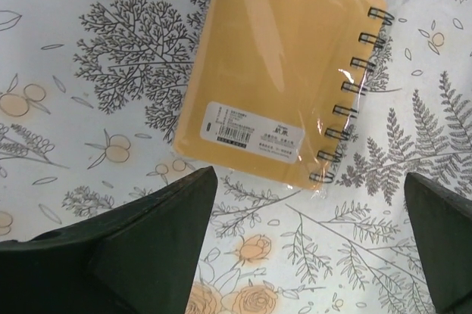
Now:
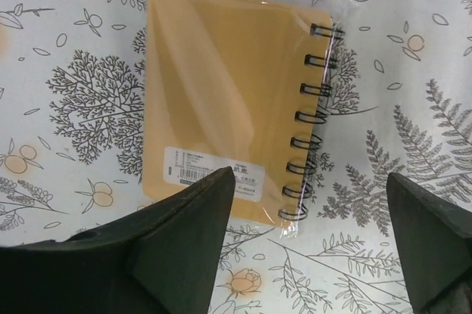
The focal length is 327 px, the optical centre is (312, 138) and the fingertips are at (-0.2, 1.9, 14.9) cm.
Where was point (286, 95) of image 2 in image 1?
[338, 65]
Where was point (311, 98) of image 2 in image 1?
[359, 71]
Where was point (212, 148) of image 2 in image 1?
[258, 108]
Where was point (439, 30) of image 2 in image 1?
[456, 32]
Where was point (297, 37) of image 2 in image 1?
[355, 15]
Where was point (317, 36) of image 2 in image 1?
[372, 17]
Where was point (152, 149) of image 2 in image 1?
[194, 102]
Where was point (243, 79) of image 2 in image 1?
[302, 45]
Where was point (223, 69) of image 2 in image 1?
[285, 32]
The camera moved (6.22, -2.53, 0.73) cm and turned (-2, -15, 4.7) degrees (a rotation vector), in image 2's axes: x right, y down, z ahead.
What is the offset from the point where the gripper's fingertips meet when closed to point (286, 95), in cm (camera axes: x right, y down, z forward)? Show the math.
In image 1: (338, 65)
Lens distortion: small
Without the rotation = (338, 65) rotated by (2, 15, -4.7) degrees = (421, 43)
Disparity in x = 421 - 286 = 135 px
Pixels from centre = 421 - 312 = 109 px
Depth = (focal length * move right - pixels from centre * move ahead) / disparity = (327 * 6.22 - 109 * 0.73) / 135 = (2033.94 - 79.57) / 135 = 1954.37 / 135 = 14.5 cm
Right of the camera = (x - centre x) * depth / focal length = (286 - 312) * 14.5 / 327 = -1.2 cm
Down from the camera = (y - centre y) * depth / focal length = (95 - 138) * 14.5 / 327 = -1.9 cm
From the fingertips = (right, down, depth) - fingertips = (-1.2, -1.9, 14.5) - (-0.2, 1.9, 14.9) = (-1.0, -3.8, -0.4) cm
Would the fingertips close on that exact spot? no
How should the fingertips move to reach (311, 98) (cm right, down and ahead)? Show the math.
In image 1: (359, 71)
Lens distortion: small
Without the rotation = (359, 71) rotated by (2, 15, -4.7) degrees = (446, 46)
Disparity in x = 446 - 311 = 135 px
Pixels from centre = 446 - 312 = 134 px
Depth = (focal length * move right - pixels from centre * move ahead) / disparity = (327 * 6.22 - 134 * 0.73) / 135 = (2033.94 - 97.82) / 135 = 1936.12 / 135 = 14.3 cm
Right of the camera = (x - centre x) * depth / focal length = (311 - 312) * 14.3 / 327 = 0.0 cm
Down from the camera = (y - centre y) * depth / focal length = (98 - 138) * 14.3 / 327 = -1.7 cm
From the fingertips = (right, down, depth) - fingertips = (0.0, -1.7, 14.3) - (-0.2, 1.9, 14.9) = (0.2, -3.6, -0.6) cm
Would the fingertips close on that exact spot? no
